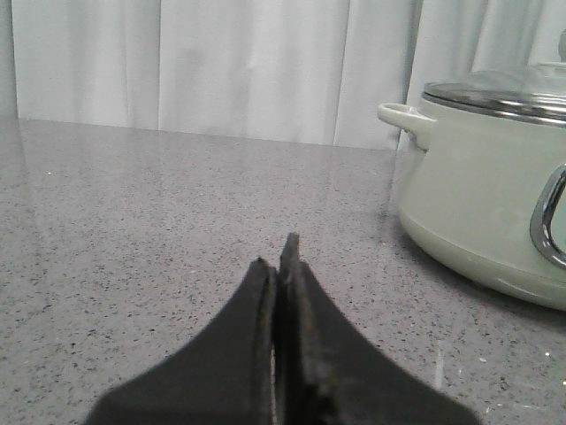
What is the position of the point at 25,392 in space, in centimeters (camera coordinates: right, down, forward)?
(-12.3, 9.5, 20.8)

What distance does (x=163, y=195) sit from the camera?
1.552 ft

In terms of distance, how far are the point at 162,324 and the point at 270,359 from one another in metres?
0.197

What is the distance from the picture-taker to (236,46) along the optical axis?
2.395 ft

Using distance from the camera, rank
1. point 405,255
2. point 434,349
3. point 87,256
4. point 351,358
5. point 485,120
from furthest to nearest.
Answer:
point 405,255 → point 87,256 → point 485,120 → point 434,349 → point 351,358

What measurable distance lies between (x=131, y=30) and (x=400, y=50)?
44.7 centimetres

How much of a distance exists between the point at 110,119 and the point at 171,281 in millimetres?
557

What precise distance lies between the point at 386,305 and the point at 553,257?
10.8 centimetres

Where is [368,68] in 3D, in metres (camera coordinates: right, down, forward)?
(0.143, -0.210, 0.735)

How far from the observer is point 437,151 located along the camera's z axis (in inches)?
12.97

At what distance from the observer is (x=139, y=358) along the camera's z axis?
0.235 m

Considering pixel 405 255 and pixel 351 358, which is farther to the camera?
pixel 405 255

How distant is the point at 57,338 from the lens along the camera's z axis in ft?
0.806

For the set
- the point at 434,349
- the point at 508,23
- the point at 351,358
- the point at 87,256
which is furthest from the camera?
the point at 508,23

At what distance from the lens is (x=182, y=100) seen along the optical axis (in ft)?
2.509

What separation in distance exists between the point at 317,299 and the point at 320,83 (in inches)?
27.02

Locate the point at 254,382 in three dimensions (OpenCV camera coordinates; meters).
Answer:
(-0.004, 0.028, 0.063)

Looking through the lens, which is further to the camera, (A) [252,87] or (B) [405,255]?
(A) [252,87]

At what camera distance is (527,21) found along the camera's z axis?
0.717 meters

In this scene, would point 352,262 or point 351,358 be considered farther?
point 352,262

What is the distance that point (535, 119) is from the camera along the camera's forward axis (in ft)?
0.889

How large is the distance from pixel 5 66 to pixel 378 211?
684 millimetres

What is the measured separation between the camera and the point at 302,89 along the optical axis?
2.469 ft
